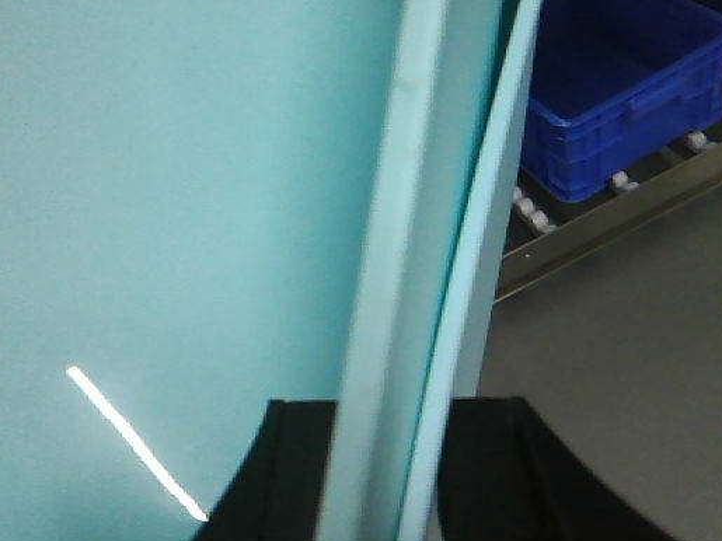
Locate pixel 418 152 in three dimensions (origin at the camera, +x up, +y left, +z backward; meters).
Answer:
(0.015, -0.007, -0.089)

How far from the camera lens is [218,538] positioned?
8.1 cm

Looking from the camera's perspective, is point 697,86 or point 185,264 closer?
point 185,264

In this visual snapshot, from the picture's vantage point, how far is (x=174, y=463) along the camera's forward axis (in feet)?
0.67

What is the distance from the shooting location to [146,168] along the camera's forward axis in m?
0.20

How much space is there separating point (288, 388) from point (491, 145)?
10.2 cm

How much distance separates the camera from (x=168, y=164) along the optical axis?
0.20m

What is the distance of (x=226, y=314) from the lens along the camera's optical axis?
0.660 ft

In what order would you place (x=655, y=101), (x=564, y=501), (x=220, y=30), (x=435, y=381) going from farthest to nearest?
(x=655, y=101)
(x=220, y=30)
(x=435, y=381)
(x=564, y=501)

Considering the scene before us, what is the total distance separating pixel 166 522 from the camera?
20.8cm

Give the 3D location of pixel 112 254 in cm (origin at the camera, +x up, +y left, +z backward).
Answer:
(0.5, 7.2, -20.7)

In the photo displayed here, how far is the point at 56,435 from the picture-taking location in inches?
8.28

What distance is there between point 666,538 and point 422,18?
68 millimetres

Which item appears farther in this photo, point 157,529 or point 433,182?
point 157,529

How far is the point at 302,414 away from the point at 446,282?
0.03 metres

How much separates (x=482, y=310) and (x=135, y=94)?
0.399 feet

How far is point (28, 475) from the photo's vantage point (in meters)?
0.21

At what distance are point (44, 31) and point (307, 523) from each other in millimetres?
179

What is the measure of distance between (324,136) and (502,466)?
0.13 meters

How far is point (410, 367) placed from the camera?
0.10 m

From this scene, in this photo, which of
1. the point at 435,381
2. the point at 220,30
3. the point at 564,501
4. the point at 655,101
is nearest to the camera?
the point at 564,501

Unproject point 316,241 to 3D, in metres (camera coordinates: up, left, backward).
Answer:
(0.008, 0.013, -0.201)

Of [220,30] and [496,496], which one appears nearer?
[496,496]
